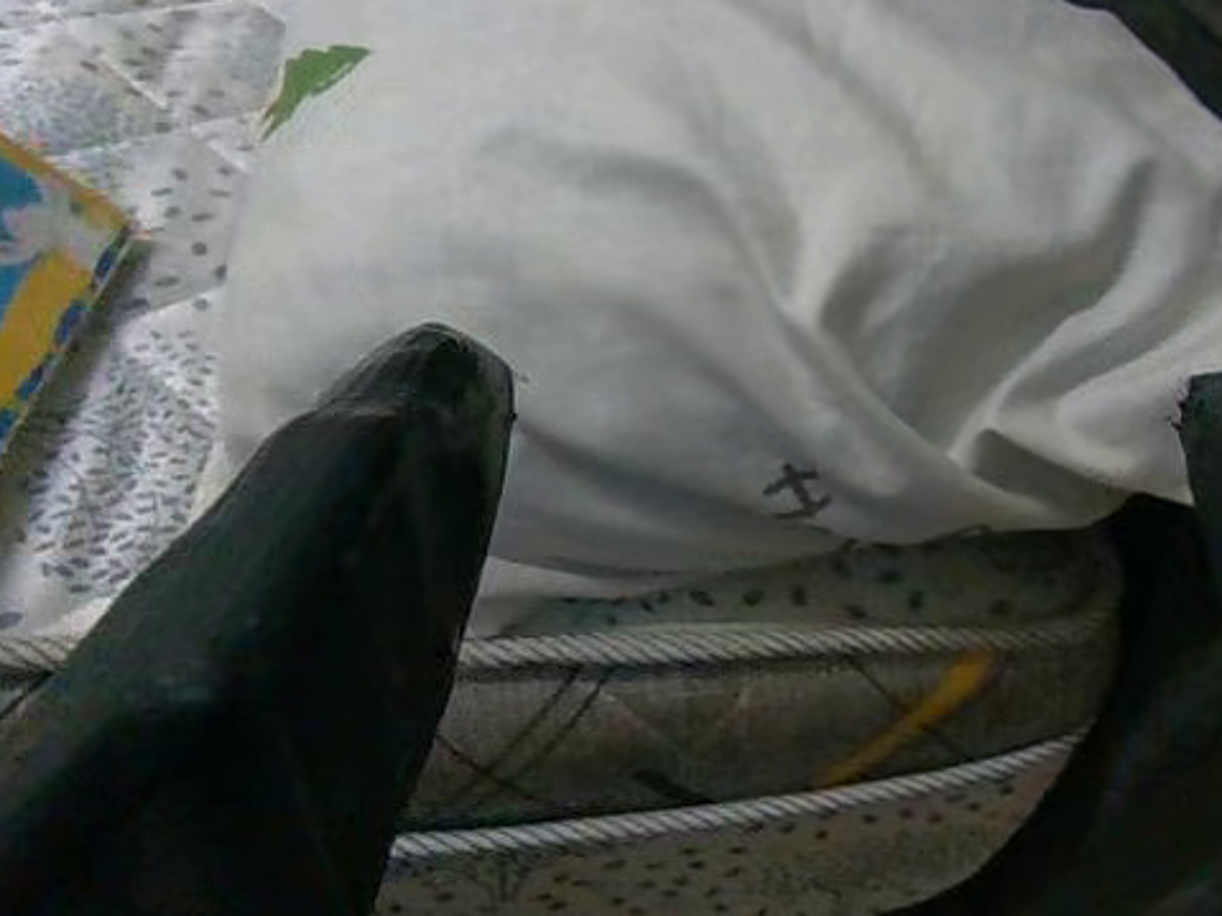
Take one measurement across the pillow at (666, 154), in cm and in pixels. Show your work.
Actual size: about 31.1 cm
Endpoints: (238, 225), (1169, 71)
Apparent size = sqrt((1169 - 238)^2 + (225 - 71)^2) = 944 px
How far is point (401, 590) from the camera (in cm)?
7.3
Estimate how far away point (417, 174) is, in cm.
29.5
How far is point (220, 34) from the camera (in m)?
0.549
